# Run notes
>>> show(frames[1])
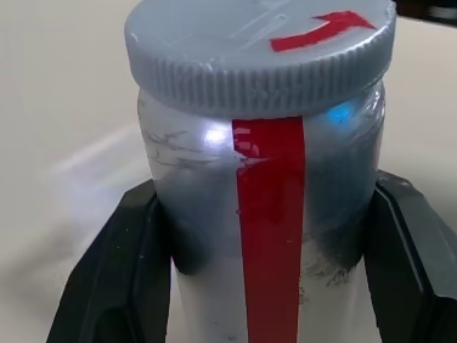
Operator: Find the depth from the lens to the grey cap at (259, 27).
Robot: 3.2 in
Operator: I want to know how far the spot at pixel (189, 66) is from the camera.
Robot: 2.9 in
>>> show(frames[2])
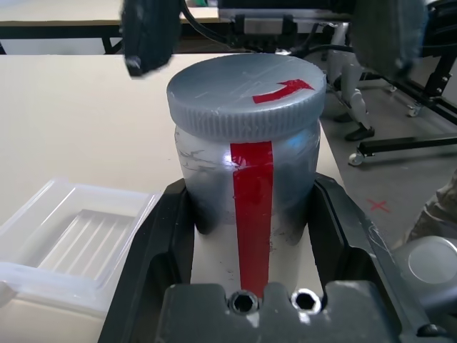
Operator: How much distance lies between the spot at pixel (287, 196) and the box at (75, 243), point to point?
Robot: 9.3 in
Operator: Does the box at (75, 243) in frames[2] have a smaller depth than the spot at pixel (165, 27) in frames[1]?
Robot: no
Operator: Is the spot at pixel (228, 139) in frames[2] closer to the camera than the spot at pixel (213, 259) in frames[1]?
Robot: yes
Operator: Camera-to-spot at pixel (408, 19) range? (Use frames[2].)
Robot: 3.5 in
